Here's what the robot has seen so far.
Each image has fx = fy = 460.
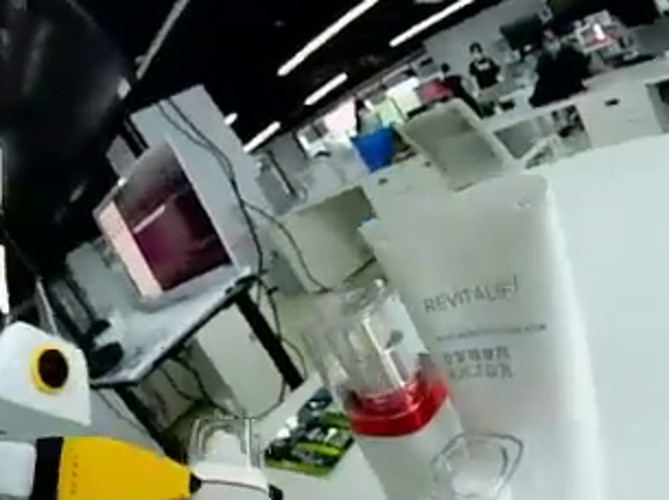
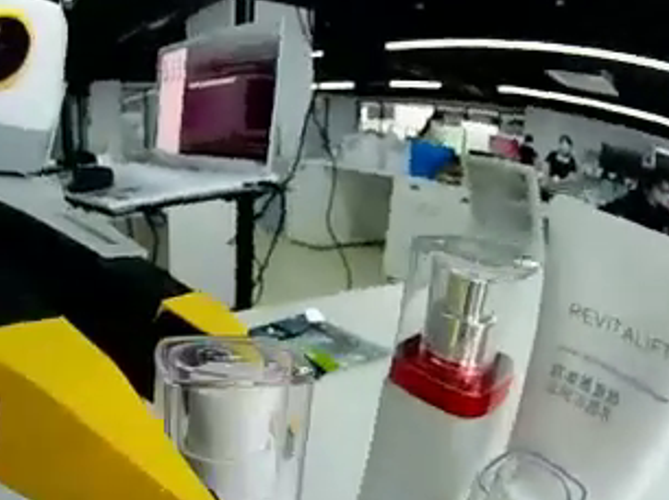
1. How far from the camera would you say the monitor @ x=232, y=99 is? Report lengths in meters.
approx. 0.688 m
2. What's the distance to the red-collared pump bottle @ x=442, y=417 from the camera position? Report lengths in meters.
approx. 0.136 m
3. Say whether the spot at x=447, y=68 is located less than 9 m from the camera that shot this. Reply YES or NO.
YES
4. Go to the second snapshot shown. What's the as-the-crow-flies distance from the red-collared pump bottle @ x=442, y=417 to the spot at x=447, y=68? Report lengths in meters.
approx. 5.481 m
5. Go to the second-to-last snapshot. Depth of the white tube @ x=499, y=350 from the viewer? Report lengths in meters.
approx. 0.124 m
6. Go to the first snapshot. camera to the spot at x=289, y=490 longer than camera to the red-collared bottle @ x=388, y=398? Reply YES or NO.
YES
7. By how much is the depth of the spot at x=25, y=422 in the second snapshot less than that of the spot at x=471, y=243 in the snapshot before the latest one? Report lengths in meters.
0.066 m
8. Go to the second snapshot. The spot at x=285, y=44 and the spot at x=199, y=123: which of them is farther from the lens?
the spot at x=199, y=123
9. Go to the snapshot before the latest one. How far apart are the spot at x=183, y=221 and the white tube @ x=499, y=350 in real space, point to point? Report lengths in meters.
approx. 0.657 m
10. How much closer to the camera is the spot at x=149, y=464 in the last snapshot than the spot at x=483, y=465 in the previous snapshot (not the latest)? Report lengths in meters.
0.057 m
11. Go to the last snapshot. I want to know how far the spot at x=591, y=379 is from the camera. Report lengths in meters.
approx. 0.110 m
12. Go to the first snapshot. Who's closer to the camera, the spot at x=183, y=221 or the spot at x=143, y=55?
the spot at x=183, y=221
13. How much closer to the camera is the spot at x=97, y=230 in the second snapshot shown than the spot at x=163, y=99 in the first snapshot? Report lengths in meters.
4.141 m
